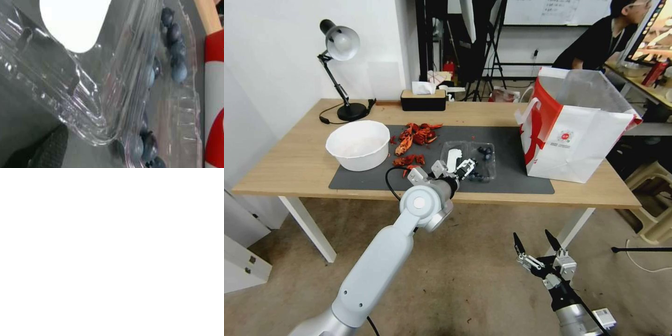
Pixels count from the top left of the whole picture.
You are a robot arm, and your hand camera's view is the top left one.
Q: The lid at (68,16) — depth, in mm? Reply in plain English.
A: The depth is 112 mm.
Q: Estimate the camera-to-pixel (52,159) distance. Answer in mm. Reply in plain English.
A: It's about 99 mm away.
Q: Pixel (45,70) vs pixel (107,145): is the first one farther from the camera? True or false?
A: false
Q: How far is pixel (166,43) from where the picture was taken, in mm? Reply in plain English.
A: 258 mm, roughly.
